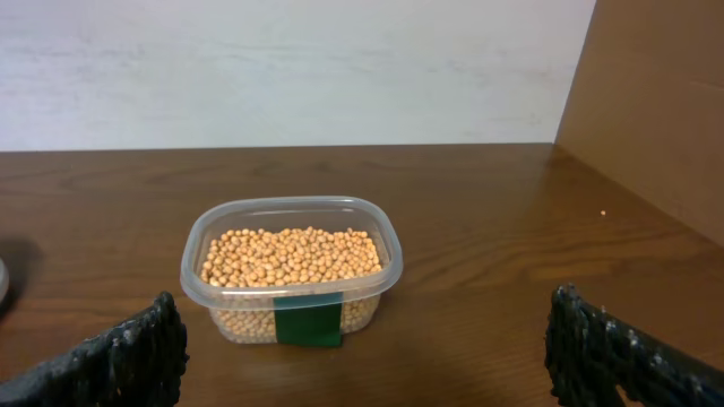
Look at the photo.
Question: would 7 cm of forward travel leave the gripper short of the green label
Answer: yes

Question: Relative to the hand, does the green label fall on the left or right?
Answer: left

